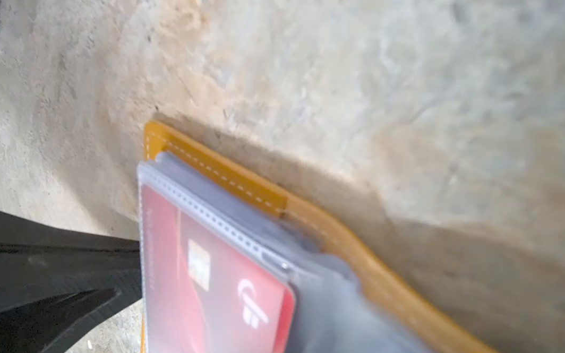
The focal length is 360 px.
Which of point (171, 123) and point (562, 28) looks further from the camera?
point (171, 123)

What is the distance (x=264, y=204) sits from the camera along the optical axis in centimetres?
8.3

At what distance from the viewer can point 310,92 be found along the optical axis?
0.248 ft

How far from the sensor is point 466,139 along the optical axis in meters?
0.060

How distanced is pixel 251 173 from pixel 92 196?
11.0 centimetres

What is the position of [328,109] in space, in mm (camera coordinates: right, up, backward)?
(8, 12, -74)

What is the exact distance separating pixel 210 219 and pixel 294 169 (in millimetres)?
22

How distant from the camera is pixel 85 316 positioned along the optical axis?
0.112 m

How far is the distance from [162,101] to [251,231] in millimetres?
55

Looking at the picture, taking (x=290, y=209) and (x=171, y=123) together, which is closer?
(x=290, y=209)

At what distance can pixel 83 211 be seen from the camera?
0.568 feet

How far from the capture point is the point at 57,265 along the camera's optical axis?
97mm

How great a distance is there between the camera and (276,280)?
0.231ft

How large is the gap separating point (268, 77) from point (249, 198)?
0.084 feet

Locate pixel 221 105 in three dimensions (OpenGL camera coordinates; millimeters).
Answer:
(-16, 16, -93)

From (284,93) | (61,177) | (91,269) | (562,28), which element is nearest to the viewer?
(562,28)

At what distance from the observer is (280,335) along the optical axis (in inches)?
2.84

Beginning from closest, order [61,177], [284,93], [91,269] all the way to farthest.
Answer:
[284,93] < [91,269] < [61,177]

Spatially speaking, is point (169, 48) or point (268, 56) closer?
point (268, 56)

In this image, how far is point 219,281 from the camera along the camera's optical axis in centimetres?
8.2

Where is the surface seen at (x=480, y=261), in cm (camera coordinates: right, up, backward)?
(3.1, -1.3, -6.1)
